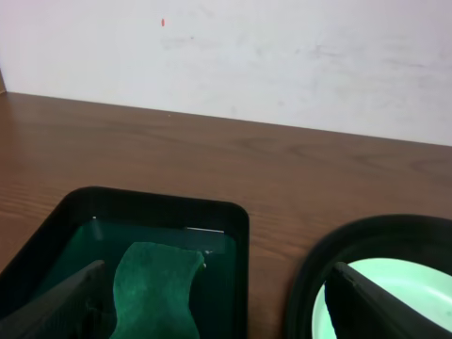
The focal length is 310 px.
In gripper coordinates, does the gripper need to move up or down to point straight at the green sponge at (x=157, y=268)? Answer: down
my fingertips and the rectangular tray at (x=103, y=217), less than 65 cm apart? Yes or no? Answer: yes
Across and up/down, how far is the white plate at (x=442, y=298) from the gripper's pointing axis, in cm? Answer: 20.0 right, 15.0 down
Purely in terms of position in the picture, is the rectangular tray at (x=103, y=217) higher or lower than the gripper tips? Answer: higher
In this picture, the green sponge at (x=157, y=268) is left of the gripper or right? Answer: left
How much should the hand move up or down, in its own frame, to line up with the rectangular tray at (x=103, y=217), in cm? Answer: 12.1 down
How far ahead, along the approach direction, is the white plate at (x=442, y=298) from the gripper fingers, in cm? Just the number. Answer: 12.3
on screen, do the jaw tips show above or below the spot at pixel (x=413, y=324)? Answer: above
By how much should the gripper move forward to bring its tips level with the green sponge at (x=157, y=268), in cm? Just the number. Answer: 11.9
